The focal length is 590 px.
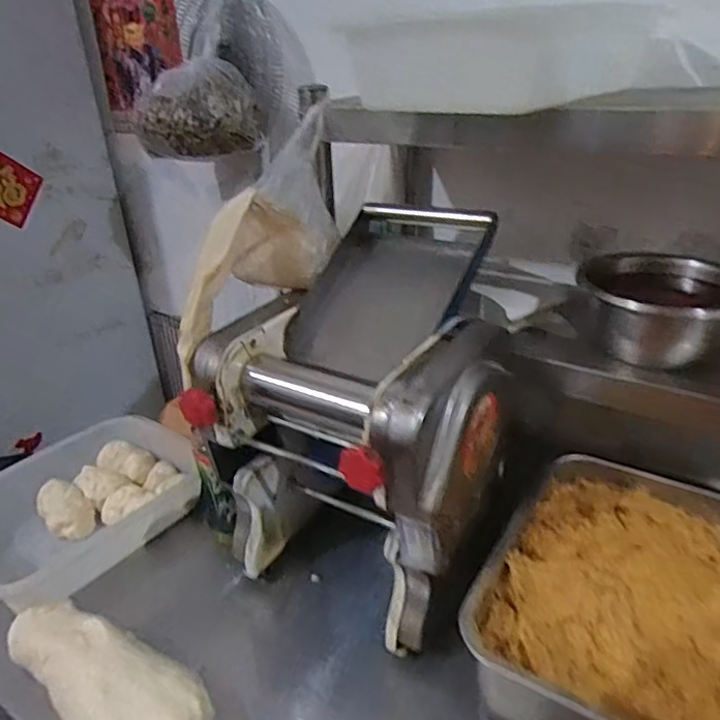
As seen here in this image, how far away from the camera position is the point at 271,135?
3.639 feet

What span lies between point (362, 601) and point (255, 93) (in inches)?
35.61

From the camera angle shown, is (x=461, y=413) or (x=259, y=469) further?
(x=259, y=469)

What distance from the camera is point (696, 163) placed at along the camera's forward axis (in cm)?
81.6

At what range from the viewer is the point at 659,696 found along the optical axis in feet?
1.787

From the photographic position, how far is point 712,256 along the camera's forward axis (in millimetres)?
846

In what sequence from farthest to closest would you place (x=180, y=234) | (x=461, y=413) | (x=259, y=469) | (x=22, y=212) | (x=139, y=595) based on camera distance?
(x=180, y=234) > (x=22, y=212) > (x=139, y=595) > (x=259, y=469) > (x=461, y=413)

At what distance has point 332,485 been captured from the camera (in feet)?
2.645

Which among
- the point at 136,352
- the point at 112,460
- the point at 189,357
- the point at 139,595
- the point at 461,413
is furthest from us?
the point at 136,352

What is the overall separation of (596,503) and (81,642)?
2.074 ft

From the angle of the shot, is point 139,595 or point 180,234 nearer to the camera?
point 139,595

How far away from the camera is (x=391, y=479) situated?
0.546 meters

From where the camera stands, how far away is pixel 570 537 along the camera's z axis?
669 millimetres

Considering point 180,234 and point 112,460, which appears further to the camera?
point 180,234

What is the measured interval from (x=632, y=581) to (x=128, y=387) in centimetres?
149.5

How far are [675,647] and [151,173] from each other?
1374 mm

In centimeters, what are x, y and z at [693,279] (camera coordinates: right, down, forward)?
(40.3, -9.7, 71.4)

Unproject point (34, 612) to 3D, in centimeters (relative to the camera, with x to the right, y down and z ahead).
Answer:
(-40.7, 31.6, 73.3)

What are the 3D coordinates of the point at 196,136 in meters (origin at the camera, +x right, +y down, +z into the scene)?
(-0.289, -0.395, 1.034)

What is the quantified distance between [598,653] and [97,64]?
1.553 m

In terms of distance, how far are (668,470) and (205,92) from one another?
100.5cm

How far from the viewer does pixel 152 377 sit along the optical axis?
5.882 ft

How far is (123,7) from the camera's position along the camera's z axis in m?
1.275
